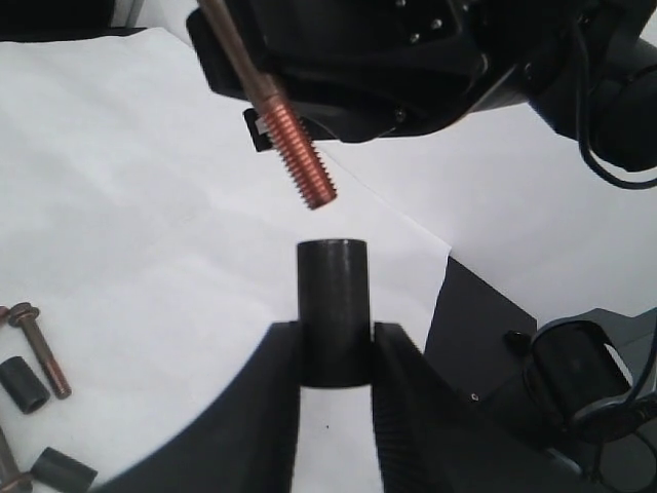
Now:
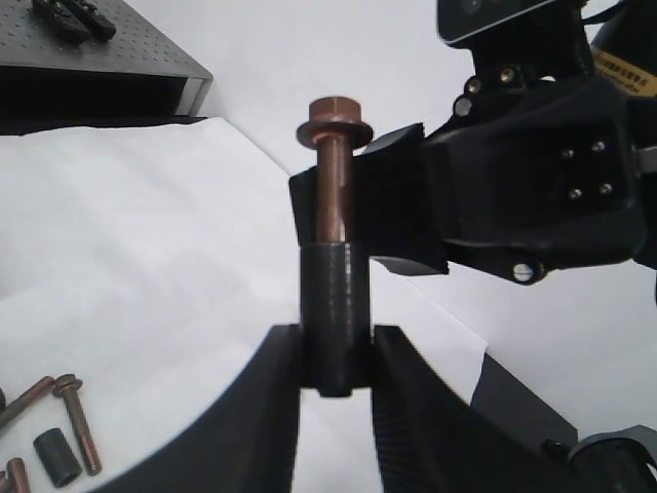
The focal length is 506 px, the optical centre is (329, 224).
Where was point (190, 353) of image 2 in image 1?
[153, 275]
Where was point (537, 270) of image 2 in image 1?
moved
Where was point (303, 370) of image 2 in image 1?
on the gripper
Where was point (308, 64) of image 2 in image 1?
out of view
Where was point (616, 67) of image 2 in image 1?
moved
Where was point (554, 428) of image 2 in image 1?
[515, 320]
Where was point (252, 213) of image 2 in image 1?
[205, 130]
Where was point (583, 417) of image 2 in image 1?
[541, 308]
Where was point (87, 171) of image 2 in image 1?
[17, 90]
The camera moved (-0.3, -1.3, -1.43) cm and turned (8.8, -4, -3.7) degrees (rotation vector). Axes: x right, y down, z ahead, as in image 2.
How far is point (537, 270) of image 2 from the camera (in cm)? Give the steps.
In image 1: it moved, so can't triangulate
Depth ≈ 16.0 cm
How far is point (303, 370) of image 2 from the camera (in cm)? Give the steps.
In image 1: it moves with the camera, so can't triangulate
Depth ≈ 11.5 cm
